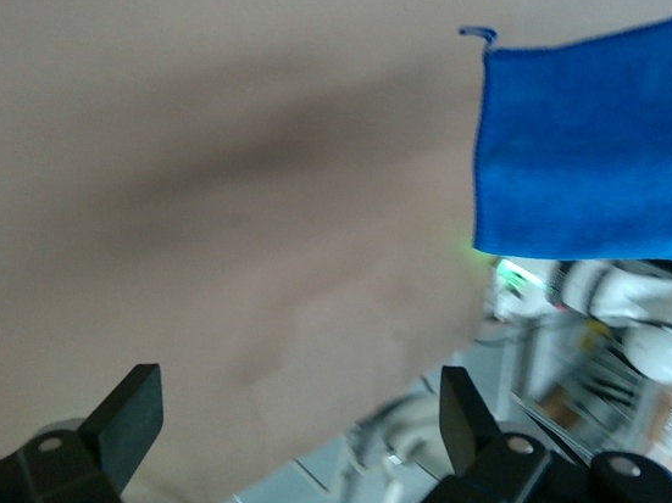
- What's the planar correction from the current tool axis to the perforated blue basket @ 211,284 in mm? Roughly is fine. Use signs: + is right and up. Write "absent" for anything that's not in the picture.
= absent
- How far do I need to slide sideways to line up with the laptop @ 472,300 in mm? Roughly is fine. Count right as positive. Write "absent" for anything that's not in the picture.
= absent
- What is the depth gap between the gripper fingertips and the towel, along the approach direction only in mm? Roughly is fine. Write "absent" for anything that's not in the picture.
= 177
